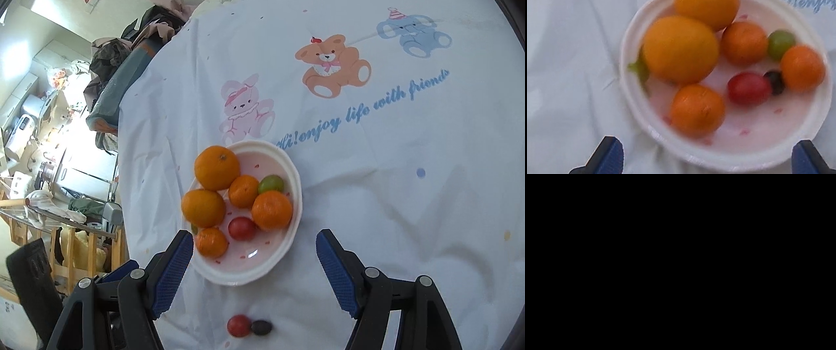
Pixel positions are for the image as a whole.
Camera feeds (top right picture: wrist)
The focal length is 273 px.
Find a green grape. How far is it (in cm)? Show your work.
Position in the image: (781, 44)
Endpoints: (768, 54), (790, 32)
Apparent size = sqrt((790 - 768)**2 + (54 - 32)**2) = 31 px
Actual size ~ 3.1 cm
Distance = focal length * actual size / apparent size = 273 * 3.1 / 31 = 27.3 cm
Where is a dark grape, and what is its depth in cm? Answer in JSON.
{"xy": [774, 81], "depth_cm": 24.8}
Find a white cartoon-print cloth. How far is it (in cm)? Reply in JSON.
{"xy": [527, 8], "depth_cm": 22.6}
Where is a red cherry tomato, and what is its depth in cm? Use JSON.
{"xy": [748, 89], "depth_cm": 23.2}
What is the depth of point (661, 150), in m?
0.209
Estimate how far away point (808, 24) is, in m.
0.274
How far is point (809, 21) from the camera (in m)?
0.296
